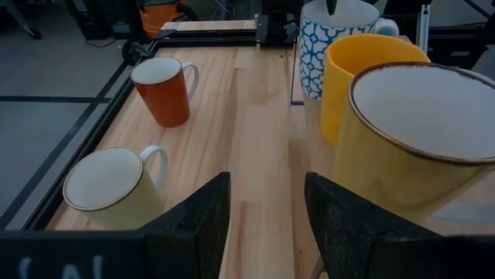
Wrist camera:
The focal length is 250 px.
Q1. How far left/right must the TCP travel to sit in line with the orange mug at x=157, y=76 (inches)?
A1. left by 7.1 in

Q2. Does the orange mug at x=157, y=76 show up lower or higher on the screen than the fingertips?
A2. higher

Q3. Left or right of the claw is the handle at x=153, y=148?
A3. left

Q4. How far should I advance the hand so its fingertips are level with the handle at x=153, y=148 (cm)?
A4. 24.1 cm

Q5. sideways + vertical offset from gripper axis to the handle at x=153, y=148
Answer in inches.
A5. left by 5.9 in, down by 3.0 in

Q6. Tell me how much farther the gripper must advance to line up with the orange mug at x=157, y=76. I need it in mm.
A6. 375 mm

